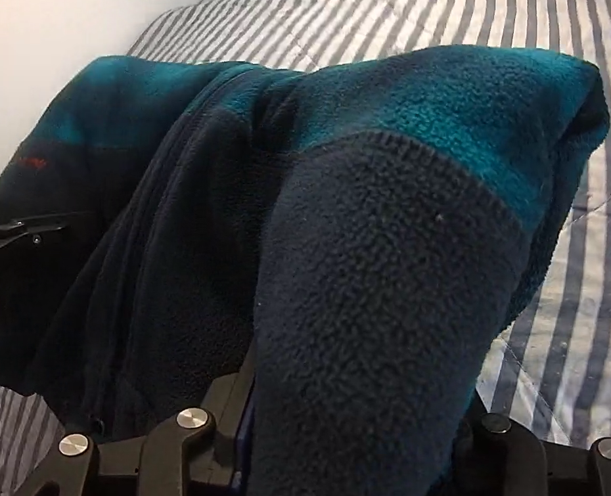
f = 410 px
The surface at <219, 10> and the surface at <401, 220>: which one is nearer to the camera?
surface at <401, 220>
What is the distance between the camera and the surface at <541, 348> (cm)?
18.4
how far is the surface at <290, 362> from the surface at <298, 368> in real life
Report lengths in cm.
0.2
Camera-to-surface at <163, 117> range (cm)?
14.1
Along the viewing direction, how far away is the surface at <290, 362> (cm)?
6.7
